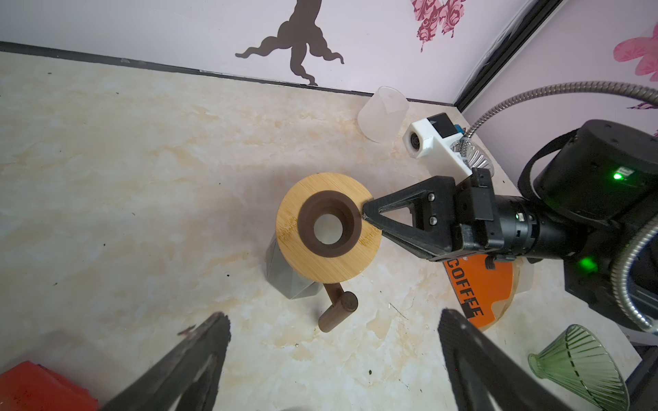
**Question:** Measure the straight-line distance from the brown handle at (338,309) to the point at (558,393). (in cm) A rough figure will do.
**Answer:** 41 centimeters

**Question:** Measure the straight-line distance from the point at (194,292) to the point at (296,54). (in cm) A rough figure will do.
**Answer:** 49 centimeters

**Question:** Measure the straight-line distance from the orange holder at (480,281) to the point at (483,251). (in cm) A rough figure will do.
**Answer:** 22 centimeters

**Question:** Measure the straight-line distance from the point at (181,102) to the point at (179,26). (in cm) A rough figure will do.
**Answer:** 14 centimeters

**Question:** Which object lies further away from the lens, the brown handle at (338,309) or the orange holder at (480,281)?
**Answer:** the orange holder

**Question:** Please tell me the depth of the point at (558,393) as seen from the camera. (in cm) A rough figure will do.
**Answer:** 36 centimeters

**Question:** What is the depth value of the point at (179,26)? (in cm) A rough figure will do.
**Answer:** 42 centimeters

